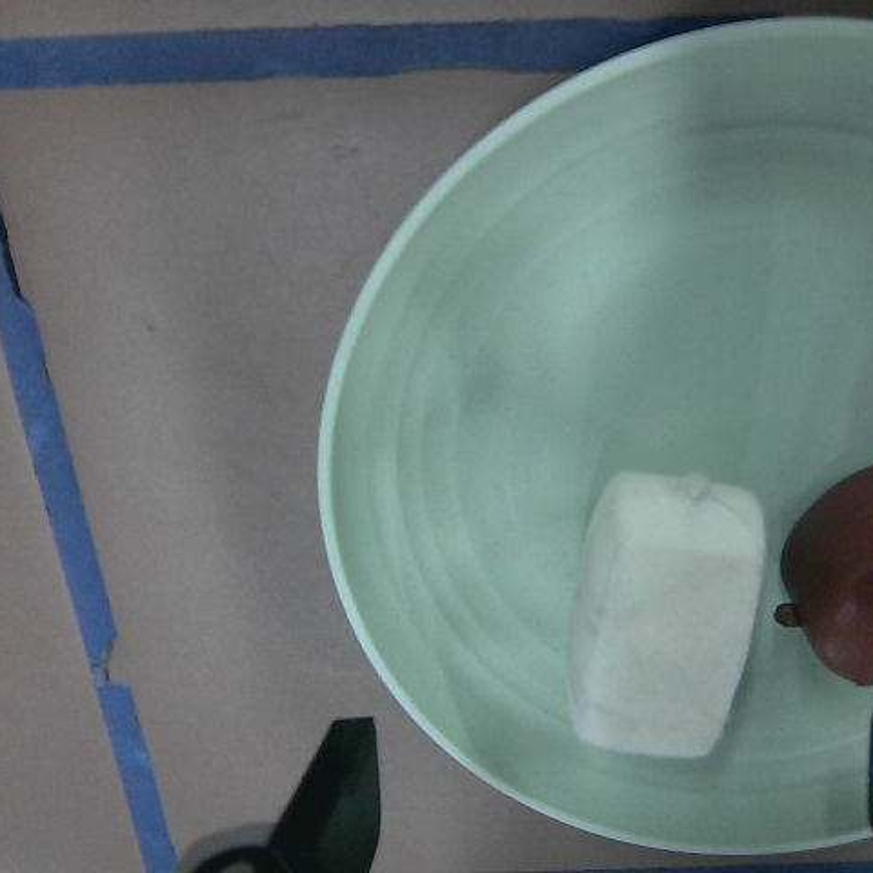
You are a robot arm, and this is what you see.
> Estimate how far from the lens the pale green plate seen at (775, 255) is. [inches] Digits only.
7.4
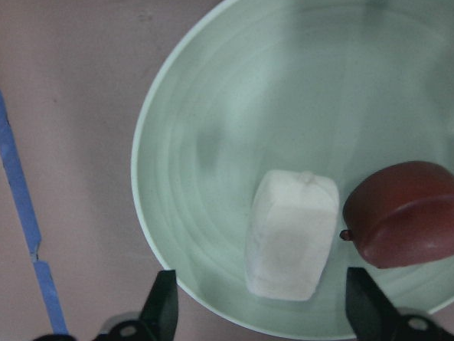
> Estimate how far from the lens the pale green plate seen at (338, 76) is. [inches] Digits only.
6.7
